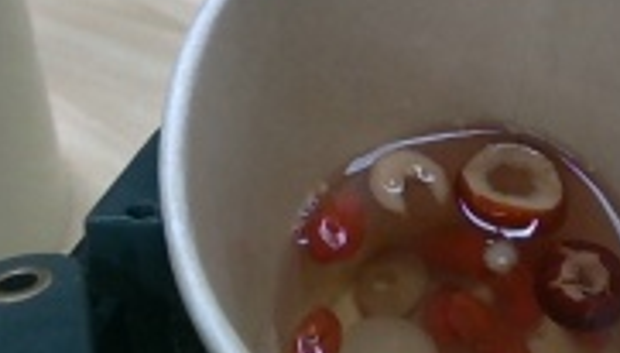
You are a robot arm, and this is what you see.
### how far away is the surface at [320, 111] from the camera in this shot
approx. 0.109m

### how far away is the surface at [125, 90] from the camera in this shot
approx. 0.320m

### how far away is the surface at [618, 63] from the camera in this shot
approx. 0.099m

### how far away is the surface at [364, 59] from the camera in this shot
approx. 0.110m

### how far away is the surface at [570, 59] from the camera in this shot
approx. 0.108m

